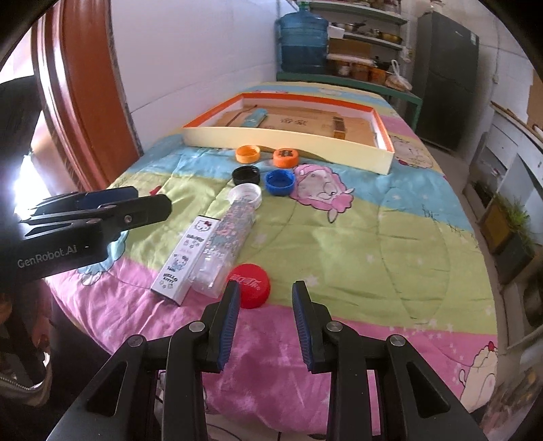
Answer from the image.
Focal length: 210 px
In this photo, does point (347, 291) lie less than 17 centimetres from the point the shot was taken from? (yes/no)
Yes
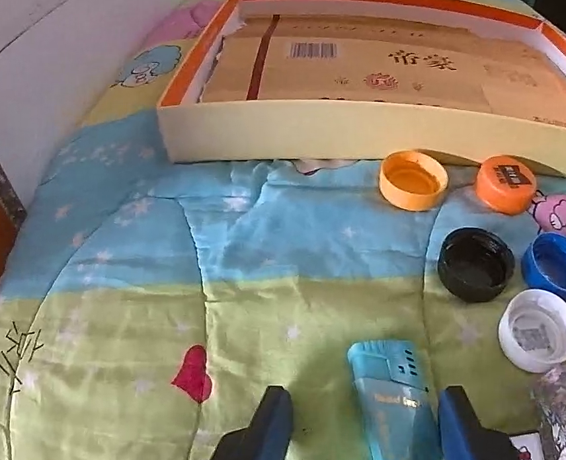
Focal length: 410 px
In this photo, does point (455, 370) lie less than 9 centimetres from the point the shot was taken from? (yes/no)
No
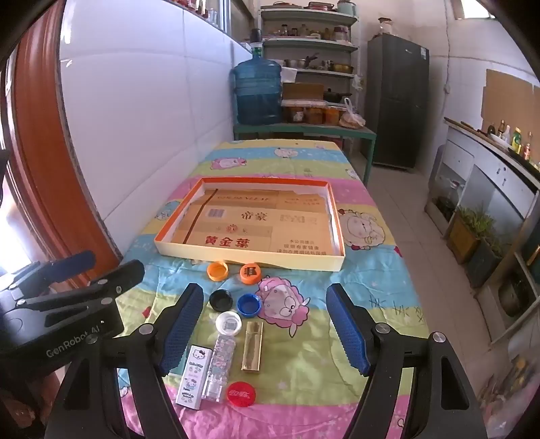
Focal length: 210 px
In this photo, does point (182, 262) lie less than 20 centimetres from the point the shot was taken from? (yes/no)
No
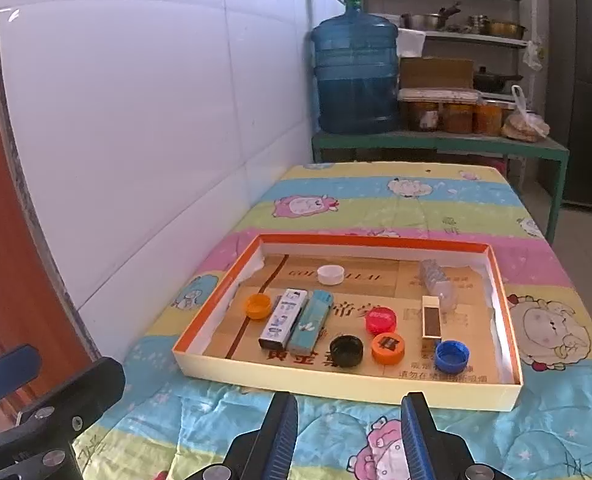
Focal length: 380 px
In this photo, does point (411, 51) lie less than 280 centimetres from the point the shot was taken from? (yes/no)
Yes
